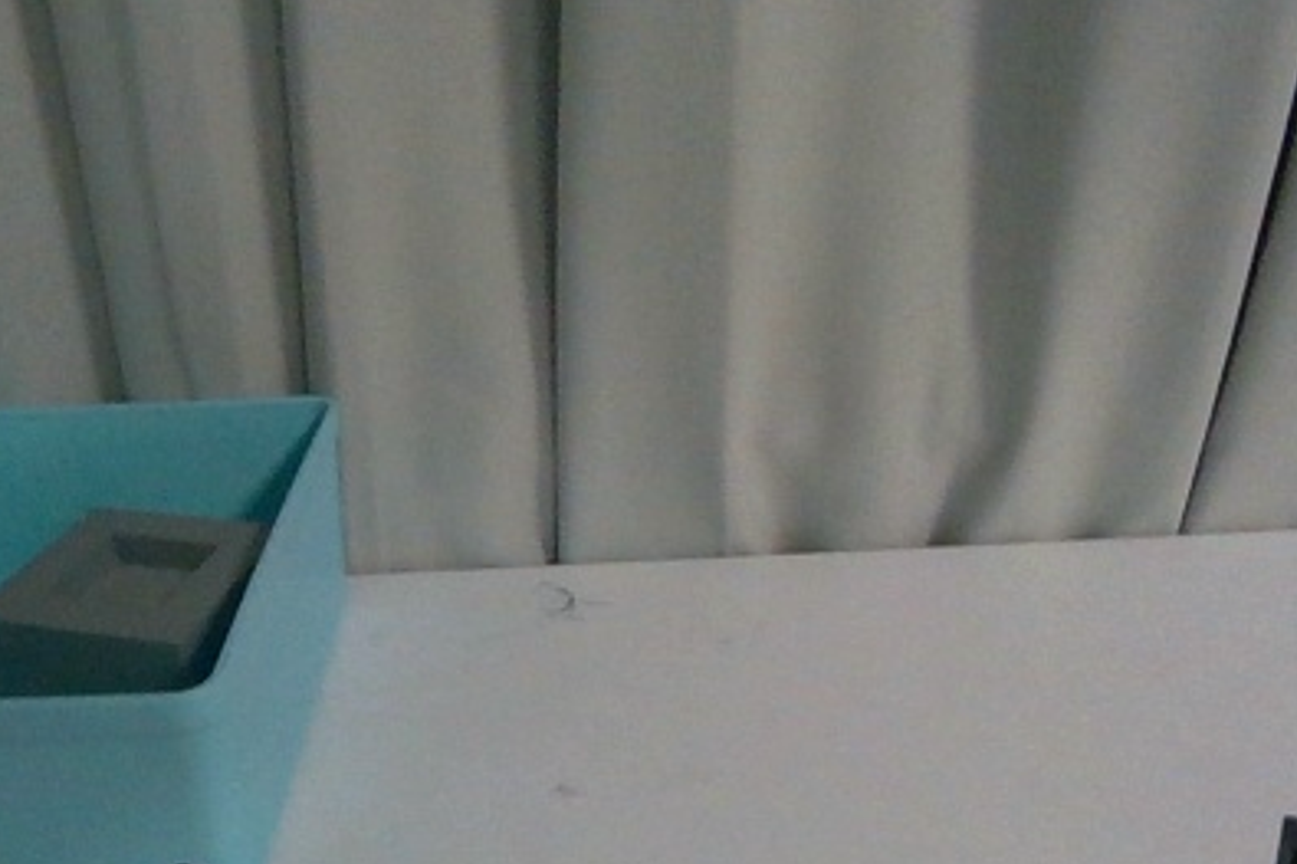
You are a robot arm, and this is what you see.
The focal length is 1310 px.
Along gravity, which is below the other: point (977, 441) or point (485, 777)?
Point (485, 777) is lower.
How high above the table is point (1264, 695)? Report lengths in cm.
It's 0.0 cm up.
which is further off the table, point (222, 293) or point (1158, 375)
It's point (222, 293).
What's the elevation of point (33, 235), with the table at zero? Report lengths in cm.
Its height is 18.0 cm.
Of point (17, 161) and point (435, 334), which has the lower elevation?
Point (435, 334) is lower.
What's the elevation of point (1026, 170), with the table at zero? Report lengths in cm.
Its height is 19.3 cm.
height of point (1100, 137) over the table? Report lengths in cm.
Its height is 21.0 cm.
